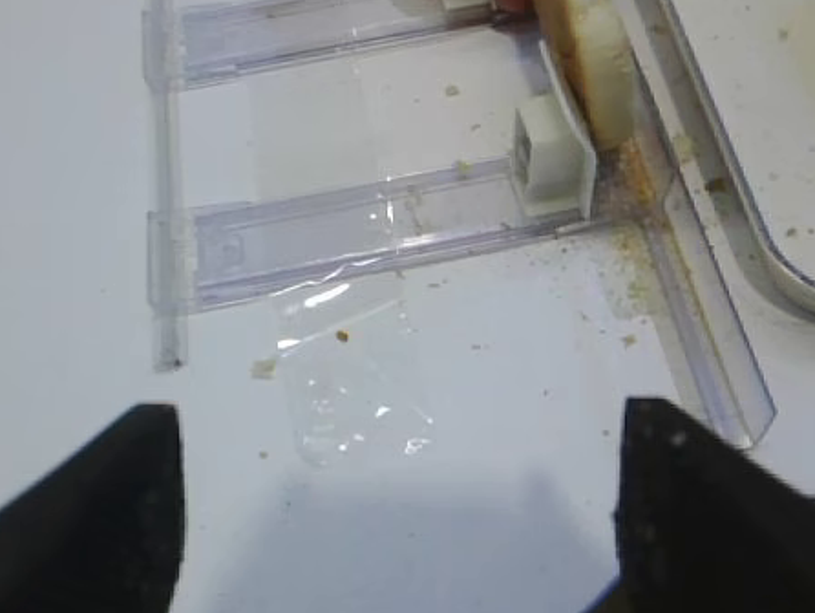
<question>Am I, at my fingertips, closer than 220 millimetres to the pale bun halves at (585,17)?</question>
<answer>yes</answer>
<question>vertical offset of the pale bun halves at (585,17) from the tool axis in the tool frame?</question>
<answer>up: 41 millimetres</answer>
